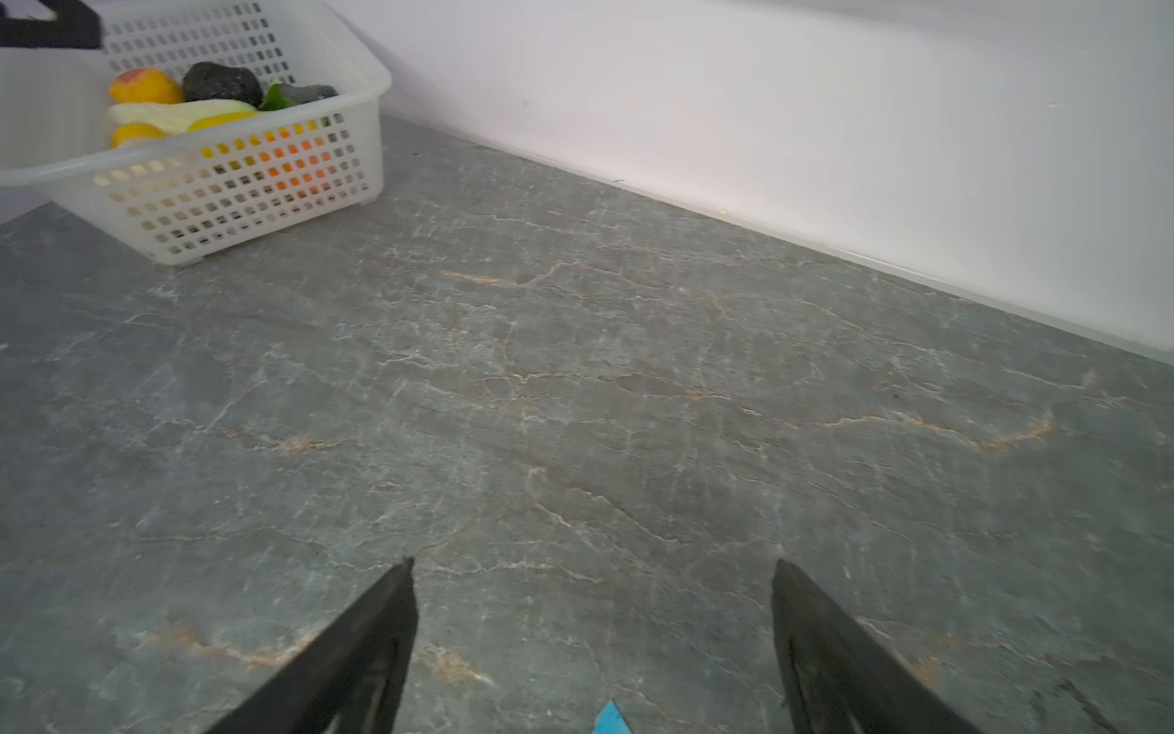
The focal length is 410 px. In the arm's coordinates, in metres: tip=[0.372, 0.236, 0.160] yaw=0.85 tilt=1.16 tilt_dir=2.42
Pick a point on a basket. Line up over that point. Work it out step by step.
Basket: pixel (185, 194)
Going straight down, the gripper lands at: (586, 657)
Offset right in the image: about -0.317 m
Offset up in the image: about 0.276 m
Image right, in the arm's axes = (cos(yaw), sin(yaw)) = (cos(0.85), sin(0.85)) = (0.660, 0.751)
Image up, in the arm's axes = (-sin(yaw), cos(yaw)) = (-0.751, 0.660)
Move = offset right * image right + offset up * image up = -0.317 * (0.660, 0.751) + 0.276 * (-0.751, 0.660) = (-0.416, -0.056) m
Target = tip + move = (0.372, 0.236) + (-0.416, -0.056) = (-0.044, 0.180) m
Length of the move = sqrt((-0.416)^2 + (-0.056)^2) = 0.420 m
Lined up before the move (within 0.02 m)? 0.420 >= 0.02, so no
